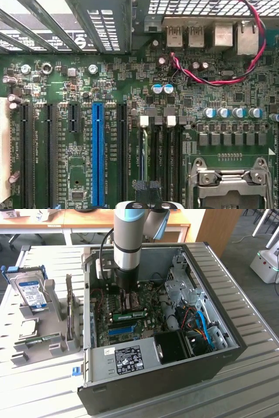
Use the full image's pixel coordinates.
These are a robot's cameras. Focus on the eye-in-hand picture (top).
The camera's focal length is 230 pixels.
### What's the range from the camera to the CPU socket located at (233, 190)? Answer in centimetres. A rough figure will do. Number only.
20

### How far away does point (58, 208) sit from the point where this was shot? Answer in centimetres. A rough figure will do. Number only.
19

### How far from the camera would you say point (57, 81) is? Answer in centimetres. A rough figure will do. Number only.
20

### Please tell me the depth of point (274, 111) as seen from the camera. Answer in centimetres. A rough figure will do. Number only.
20

### Point (252, 140) — depth? Answer in centimetres. A rough figure will do. Number only.
20

